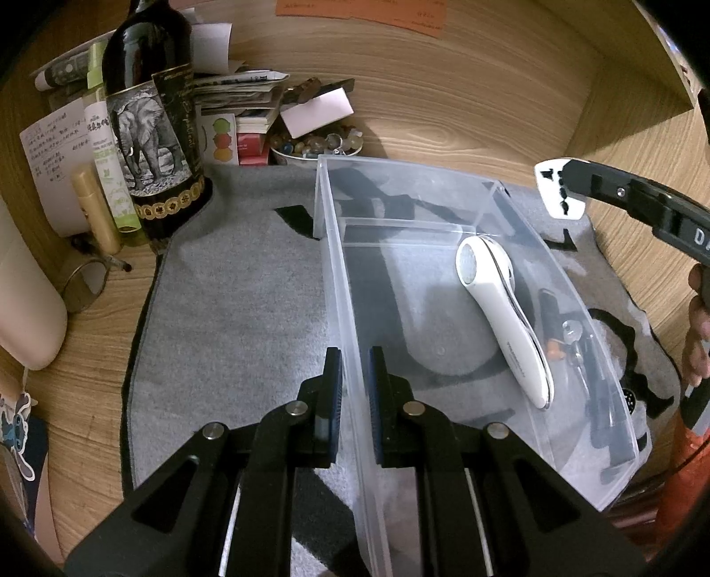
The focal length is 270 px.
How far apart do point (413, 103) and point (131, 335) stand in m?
0.410

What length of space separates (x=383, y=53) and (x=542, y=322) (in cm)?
34.2

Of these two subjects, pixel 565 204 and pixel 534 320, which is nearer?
pixel 565 204

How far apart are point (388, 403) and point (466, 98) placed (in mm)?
406

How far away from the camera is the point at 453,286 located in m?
0.221

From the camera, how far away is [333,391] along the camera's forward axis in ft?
0.281

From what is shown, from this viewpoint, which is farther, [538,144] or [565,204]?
[538,144]

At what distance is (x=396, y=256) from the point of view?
0.762 feet

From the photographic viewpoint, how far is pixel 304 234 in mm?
230

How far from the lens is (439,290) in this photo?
215mm

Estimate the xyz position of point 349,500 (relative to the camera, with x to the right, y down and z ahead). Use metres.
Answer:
(-0.003, 0.114, 0.113)

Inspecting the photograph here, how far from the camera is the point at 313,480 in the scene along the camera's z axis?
118 mm

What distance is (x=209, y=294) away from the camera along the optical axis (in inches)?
7.08

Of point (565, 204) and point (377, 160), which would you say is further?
point (377, 160)

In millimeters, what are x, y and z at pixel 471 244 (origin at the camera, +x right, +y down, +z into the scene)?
(92, -34, 202)

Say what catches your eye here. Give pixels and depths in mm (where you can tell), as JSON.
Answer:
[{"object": "grey mat", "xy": [231, 310], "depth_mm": 176}, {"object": "clear plastic bin", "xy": [443, 187]}, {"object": "dark wine bottle", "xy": [150, 111]}, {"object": "adapter", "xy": [558, 190], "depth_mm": 117}]

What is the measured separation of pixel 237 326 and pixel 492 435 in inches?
6.29

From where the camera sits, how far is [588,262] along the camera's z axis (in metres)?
0.299
